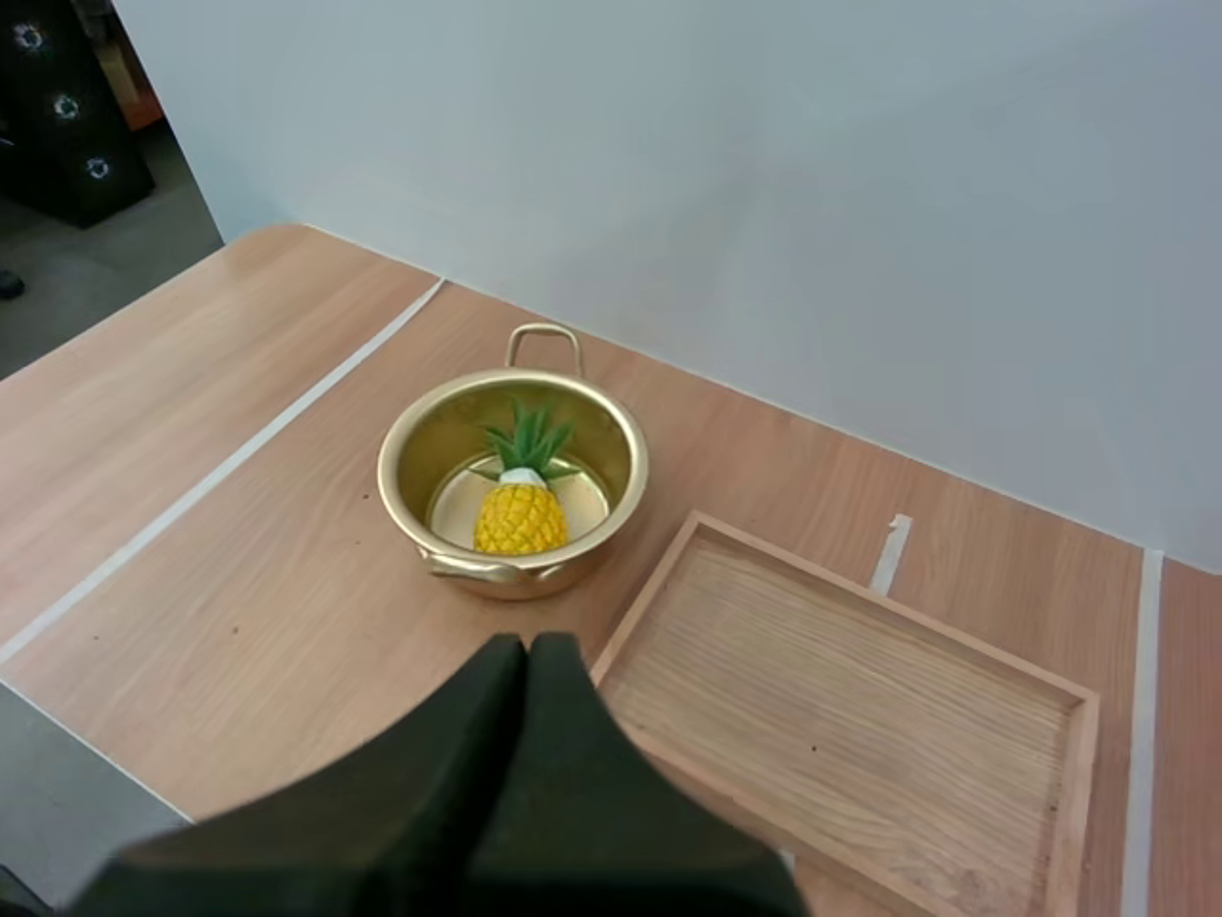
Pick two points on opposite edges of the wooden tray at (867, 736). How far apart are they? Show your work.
Real span ≈ 25.9 cm
Edges: (620, 630), (1083, 842)
Span in the image = √((1083 − 620)² + (842 − 630)²) = 509 px
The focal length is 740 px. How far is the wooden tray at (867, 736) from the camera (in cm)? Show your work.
Depth = focal length × real span ÷ span in the image = 740 × 25.9 ÷ 509 = 37.7 cm
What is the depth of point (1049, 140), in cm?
38.1
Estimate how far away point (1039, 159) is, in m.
0.389
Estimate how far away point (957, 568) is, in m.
0.502
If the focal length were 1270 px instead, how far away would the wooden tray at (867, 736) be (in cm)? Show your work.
Depth = focal length × real span ÷ span in the image = 1270 × 25.9 ÷ 509 = 64.6 cm
